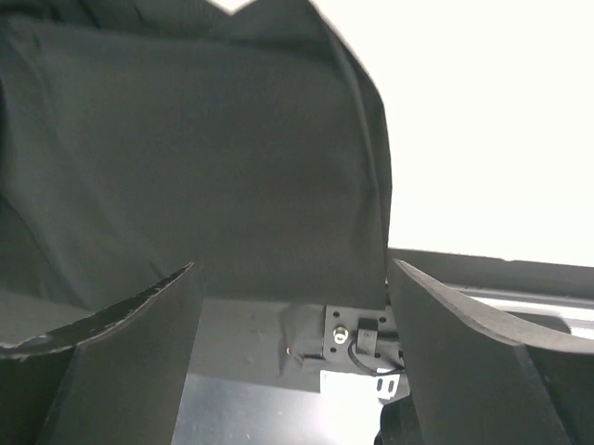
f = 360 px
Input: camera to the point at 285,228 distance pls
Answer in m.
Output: ~0.290 meters
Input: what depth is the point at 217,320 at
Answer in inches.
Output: ~13.7 inches
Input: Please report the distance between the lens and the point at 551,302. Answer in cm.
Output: ~28.7 centimeters
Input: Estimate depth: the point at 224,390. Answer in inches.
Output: ~15.1 inches
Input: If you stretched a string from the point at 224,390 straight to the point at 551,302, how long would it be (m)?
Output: ~0.319 meters
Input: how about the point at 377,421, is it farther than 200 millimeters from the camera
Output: yes
